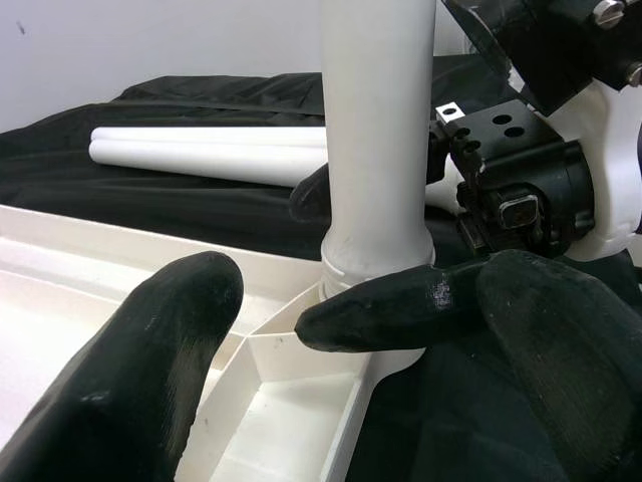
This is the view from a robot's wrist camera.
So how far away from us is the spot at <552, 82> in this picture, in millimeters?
Depth: 114 mm.

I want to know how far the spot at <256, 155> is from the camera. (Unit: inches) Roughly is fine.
The depth is 14 in.

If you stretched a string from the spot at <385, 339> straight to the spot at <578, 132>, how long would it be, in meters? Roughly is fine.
~0.09 m

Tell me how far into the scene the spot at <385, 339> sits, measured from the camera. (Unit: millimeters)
Looks like 116 mm.

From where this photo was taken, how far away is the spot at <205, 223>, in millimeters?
It's 334 mm away.

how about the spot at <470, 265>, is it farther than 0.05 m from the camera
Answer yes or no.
yes

